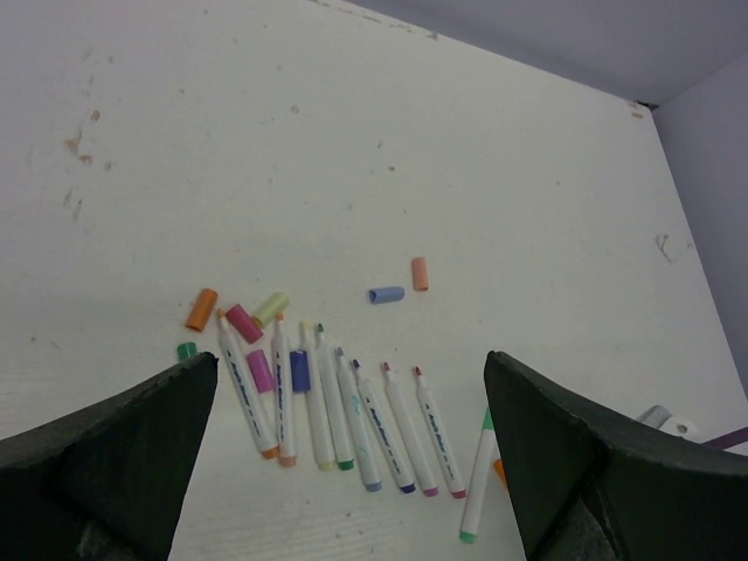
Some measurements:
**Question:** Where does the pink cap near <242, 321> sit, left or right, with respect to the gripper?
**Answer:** Left.

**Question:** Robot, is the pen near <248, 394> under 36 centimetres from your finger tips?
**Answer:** Yes.

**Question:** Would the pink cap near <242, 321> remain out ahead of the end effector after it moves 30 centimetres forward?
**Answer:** No.

